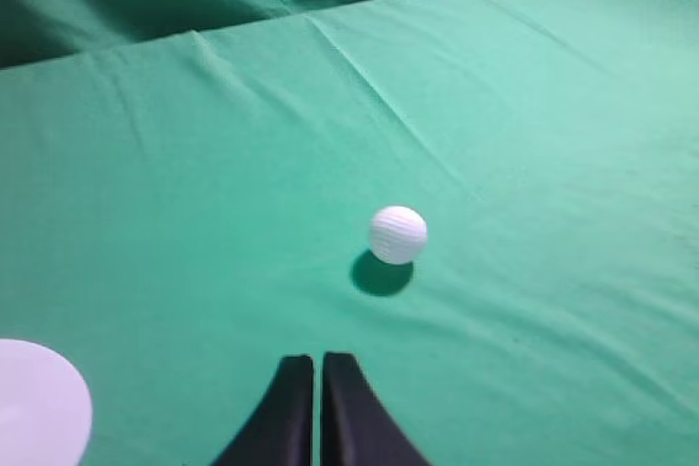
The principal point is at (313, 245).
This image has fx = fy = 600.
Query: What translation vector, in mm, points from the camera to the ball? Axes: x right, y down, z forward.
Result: (52, -9, 365)
